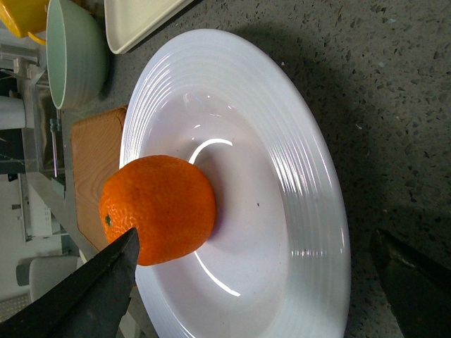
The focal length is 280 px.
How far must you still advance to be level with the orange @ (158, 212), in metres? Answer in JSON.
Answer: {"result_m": 0.049}
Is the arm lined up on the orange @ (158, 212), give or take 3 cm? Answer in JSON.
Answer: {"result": false}
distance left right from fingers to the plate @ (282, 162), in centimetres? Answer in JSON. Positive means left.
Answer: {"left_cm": -1.5}
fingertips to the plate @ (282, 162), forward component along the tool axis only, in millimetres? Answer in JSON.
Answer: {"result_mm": 26}
